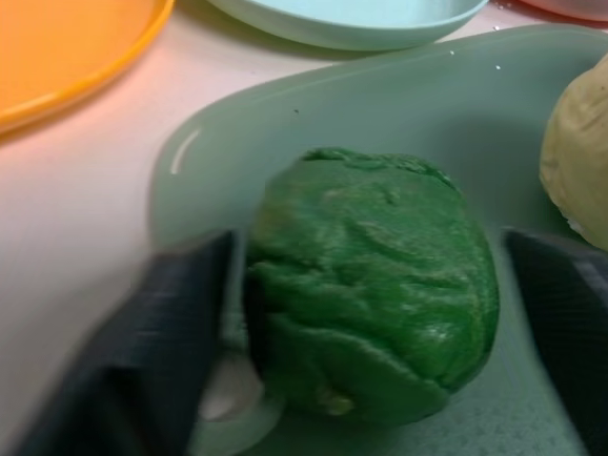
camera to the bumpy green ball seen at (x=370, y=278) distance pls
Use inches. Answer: 3.0 in
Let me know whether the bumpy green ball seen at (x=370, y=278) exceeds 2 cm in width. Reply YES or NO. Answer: YES
